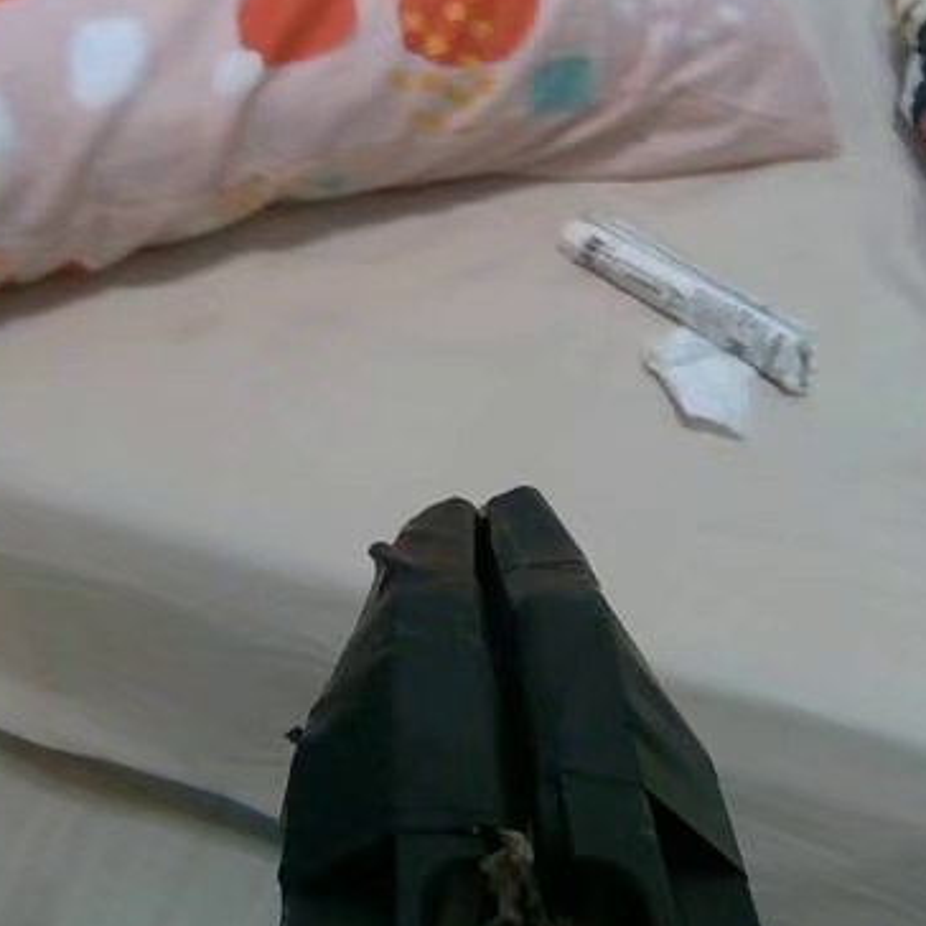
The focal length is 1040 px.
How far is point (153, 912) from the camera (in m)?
0.792
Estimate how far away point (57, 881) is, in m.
0.813
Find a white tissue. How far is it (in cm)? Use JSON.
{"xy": [708, 382], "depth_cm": 48.4}
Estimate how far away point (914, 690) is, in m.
0.403
